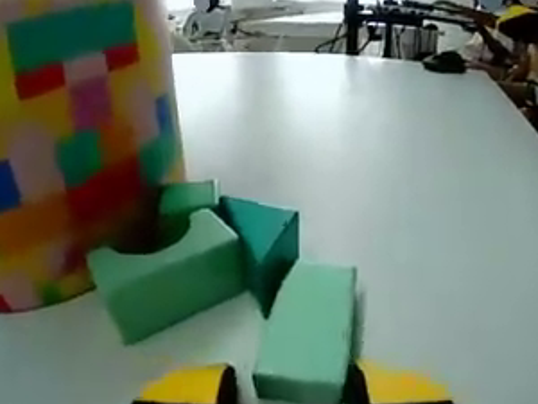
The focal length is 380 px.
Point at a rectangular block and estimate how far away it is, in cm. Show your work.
Position in the image: (307, 336)
Edge pixels: (265, 327), (352, 339)
Apparent size = √((352 − 265)² + (339 − 327)²) = 88 px
Physical size ≈ 3.1 cm
Distance = focal length × physical size ÷ apparent size = 380 × 3.1 ÷ 88 = 13.4 cm
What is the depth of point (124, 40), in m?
0.141
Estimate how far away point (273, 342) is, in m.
0.122
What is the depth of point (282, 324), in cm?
12.9
